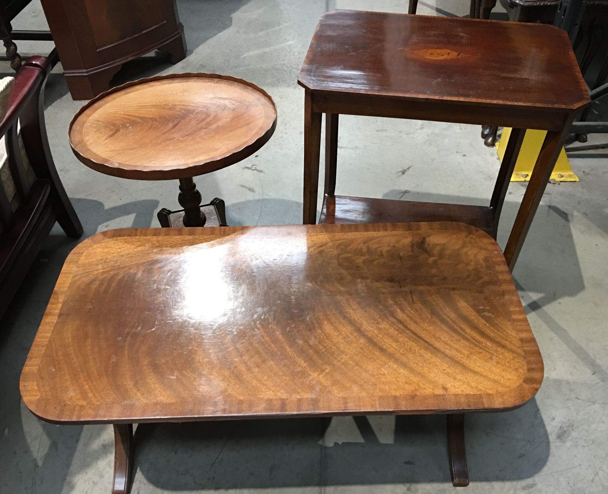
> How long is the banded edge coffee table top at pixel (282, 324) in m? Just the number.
0.91
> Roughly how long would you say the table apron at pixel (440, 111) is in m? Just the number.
0.53
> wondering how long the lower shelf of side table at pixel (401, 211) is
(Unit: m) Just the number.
0.46
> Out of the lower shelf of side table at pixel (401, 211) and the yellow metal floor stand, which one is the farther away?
yellow metal floor stand
